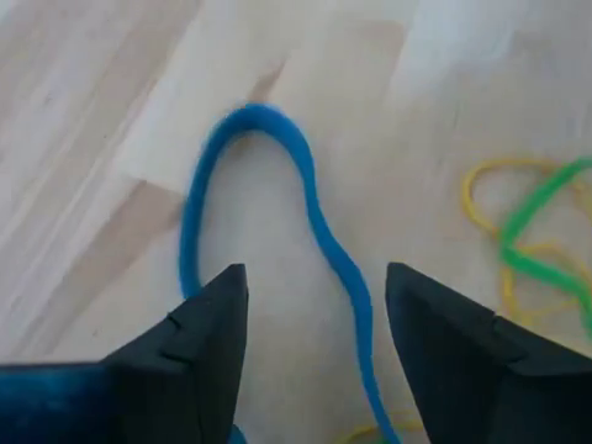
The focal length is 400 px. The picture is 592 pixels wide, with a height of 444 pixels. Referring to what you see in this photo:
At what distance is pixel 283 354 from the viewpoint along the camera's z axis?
126 millimetres

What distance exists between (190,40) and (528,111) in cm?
14.0

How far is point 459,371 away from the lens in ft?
0.24

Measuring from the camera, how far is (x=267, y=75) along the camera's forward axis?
160 millimetres

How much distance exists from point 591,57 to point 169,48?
7.00 inches

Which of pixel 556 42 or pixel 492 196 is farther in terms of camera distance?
pixel 556 42

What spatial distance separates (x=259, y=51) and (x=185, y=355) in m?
0.14

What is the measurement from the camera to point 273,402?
0.397 ft

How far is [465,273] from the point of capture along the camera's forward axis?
13.8 cm

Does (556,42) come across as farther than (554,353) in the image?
Yes

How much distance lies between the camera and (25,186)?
13.8 cm

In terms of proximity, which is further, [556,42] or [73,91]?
[556,42]

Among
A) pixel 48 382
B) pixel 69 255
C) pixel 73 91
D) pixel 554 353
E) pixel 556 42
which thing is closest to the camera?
pixel 48 382

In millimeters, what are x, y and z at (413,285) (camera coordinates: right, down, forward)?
(27, 14, 92)

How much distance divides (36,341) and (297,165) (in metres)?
0.10

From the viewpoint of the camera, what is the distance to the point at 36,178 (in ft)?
0.46

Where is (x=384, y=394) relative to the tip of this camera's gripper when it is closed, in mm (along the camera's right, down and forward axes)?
(20, 35, 14)

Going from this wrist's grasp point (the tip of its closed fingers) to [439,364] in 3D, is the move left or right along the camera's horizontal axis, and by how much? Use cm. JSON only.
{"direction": "right", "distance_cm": 2.1}

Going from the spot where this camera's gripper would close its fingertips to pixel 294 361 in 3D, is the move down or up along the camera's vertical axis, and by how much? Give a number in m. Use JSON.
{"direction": "down", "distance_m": 0.026}

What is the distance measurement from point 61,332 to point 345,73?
0.14 meters

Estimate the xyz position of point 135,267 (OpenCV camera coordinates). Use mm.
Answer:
(-54, 15, 132)

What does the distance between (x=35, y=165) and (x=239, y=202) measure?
0.08m

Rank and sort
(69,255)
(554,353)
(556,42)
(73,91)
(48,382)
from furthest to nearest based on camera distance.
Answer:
(556,42), (73,91), (69,255), (554,353), (48,382)

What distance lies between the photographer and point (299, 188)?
145 millimetres

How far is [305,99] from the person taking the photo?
0.16m

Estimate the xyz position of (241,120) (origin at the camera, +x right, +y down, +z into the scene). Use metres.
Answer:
(-0.021, -0.039, 0.152)

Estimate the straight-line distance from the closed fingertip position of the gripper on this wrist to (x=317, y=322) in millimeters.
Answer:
25
